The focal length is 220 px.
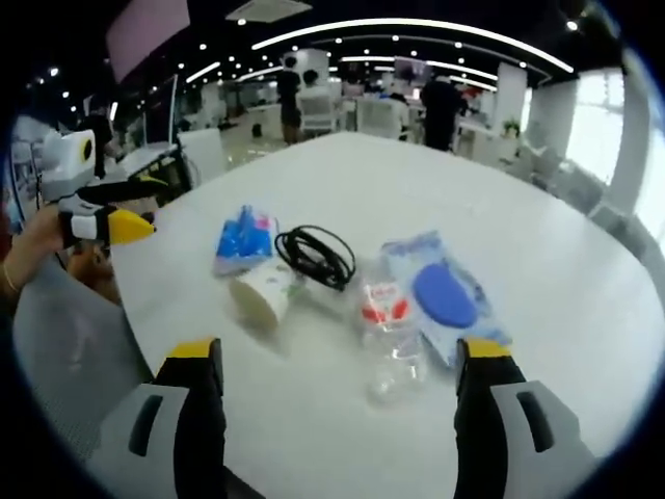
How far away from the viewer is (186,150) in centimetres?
147.1

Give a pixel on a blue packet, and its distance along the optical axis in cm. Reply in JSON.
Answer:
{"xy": [241, 238], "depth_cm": 32.5}

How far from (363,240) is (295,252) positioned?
0.14 meters

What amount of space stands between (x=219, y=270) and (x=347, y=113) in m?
3.63

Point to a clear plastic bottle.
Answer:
(390,331)

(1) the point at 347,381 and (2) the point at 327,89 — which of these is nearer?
(1) the point at 347,381

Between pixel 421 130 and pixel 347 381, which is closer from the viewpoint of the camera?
pixel 347 381

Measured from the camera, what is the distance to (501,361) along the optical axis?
6.6cm

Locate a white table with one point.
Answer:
(582, 312)

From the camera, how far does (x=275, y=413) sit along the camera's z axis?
15.9cm

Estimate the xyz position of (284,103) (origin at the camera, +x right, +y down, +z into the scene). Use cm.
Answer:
(-85.4, -229.0, 295.7)

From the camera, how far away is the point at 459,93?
171.4cm

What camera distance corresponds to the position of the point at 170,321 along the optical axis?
225 mm

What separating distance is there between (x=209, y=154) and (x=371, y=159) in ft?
5.67

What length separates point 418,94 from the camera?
8.229 feet

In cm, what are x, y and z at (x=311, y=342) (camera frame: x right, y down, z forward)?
(-2.8, 10.7, 22.5)

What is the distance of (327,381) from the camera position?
190mm

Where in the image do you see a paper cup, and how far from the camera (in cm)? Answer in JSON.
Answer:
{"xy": [263, 293], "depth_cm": 20.1}

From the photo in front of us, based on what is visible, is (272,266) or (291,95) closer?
(272,266)

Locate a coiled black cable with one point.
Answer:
(316,256)

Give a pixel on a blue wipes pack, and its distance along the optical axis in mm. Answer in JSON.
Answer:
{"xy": [442, 298], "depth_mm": 253}

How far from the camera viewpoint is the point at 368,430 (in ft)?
0.48

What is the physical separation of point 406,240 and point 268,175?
1.481ft
